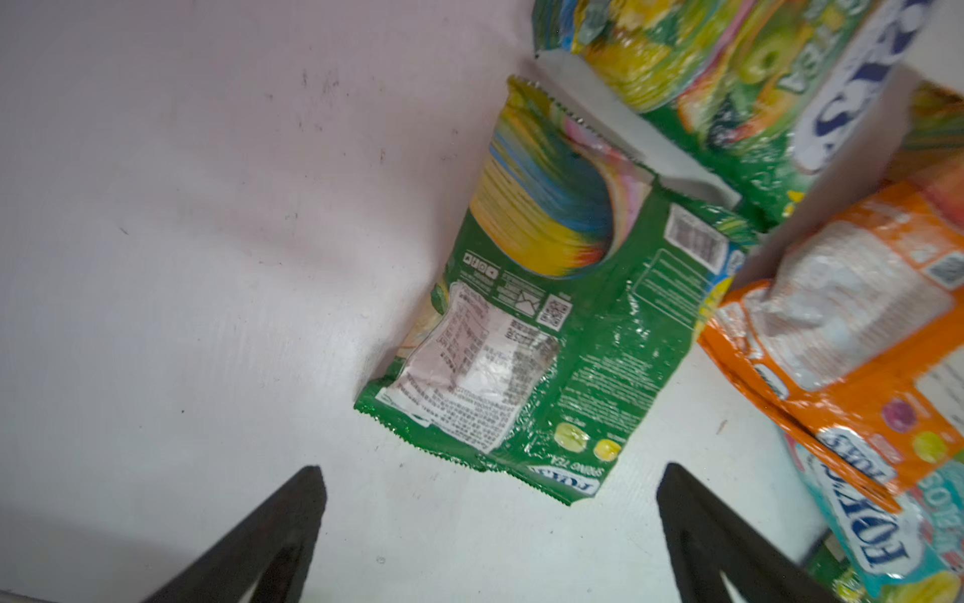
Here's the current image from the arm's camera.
(1) During a right-to-left gripper sweep in the camera's view, is the green packet at pixel (590, 267) reached after or before the gripper's present spot?
Solution: before
(2) Would a gripper entering from the left border of the photo reach the orange packet at pixel (838, 342) sooner than one entering from the right border?
Solution: no
